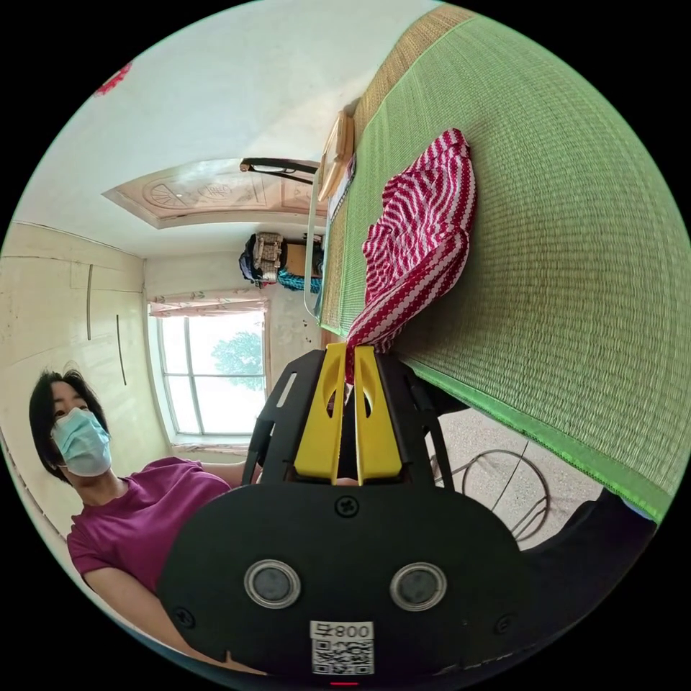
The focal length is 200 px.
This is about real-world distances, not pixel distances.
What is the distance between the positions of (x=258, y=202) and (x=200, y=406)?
13.357ft

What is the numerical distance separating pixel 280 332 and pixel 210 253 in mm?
1893

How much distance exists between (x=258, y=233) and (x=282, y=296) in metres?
1.216

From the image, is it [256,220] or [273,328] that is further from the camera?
[273,328]

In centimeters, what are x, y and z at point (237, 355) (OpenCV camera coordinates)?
(-217.3, 5.1, 356.7)

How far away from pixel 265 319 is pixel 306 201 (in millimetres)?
2168

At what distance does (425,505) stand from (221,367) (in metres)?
4.368

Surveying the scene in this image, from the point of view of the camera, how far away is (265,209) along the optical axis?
1.833 meters

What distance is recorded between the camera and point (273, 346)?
3544 millimetres

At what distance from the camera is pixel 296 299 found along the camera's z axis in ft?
10.945

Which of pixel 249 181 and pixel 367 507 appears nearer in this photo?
pixel 367 507

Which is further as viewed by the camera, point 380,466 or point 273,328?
point 273,328

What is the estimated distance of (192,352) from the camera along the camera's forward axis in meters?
3.294

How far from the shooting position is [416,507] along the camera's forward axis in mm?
44

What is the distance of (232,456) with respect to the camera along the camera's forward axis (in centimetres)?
361.8

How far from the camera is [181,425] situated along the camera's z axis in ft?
11.733

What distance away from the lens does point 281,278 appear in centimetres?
262.9

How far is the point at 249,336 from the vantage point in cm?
350.2

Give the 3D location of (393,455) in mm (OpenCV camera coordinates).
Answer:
(15, 36, 65)

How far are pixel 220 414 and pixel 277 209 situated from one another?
4.052 m

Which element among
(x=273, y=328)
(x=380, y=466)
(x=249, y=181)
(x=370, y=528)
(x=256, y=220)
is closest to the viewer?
(x=370, y=528)

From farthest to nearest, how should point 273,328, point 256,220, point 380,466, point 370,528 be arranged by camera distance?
1. point 273,328
2. point 256,220
3. point 380,466
4. point 370,528

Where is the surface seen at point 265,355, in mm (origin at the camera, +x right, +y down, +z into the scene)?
(-1553, 62, 3567)
